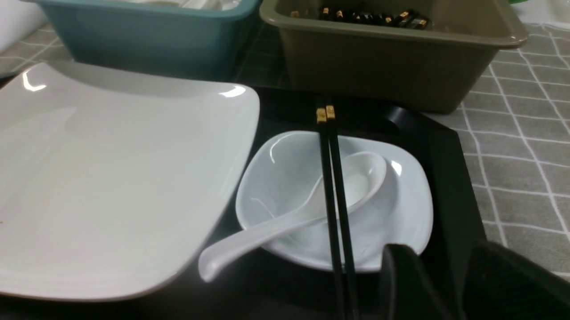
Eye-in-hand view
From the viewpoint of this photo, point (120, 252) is 26 centimeters away.
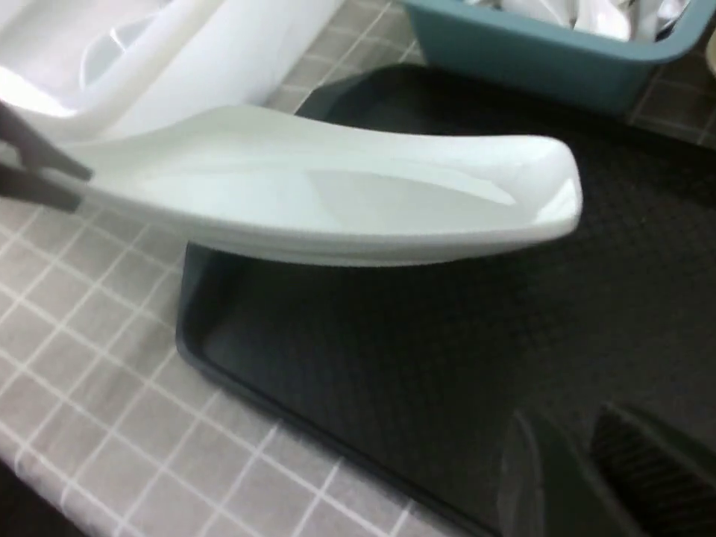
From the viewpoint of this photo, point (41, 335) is 49 centimeters away.
